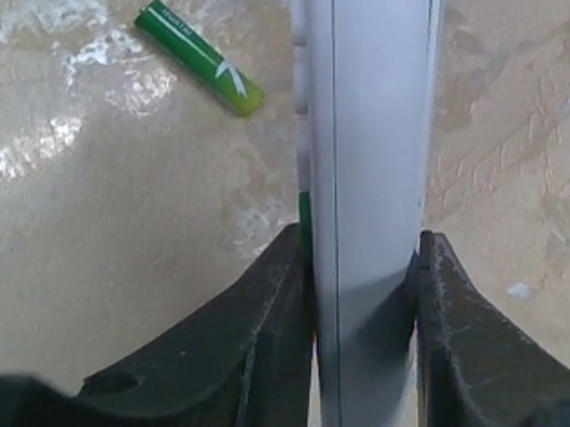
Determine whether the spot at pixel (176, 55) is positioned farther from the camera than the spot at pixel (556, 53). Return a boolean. false
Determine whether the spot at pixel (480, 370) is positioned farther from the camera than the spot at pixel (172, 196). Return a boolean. false
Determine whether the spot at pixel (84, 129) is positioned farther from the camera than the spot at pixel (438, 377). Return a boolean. true
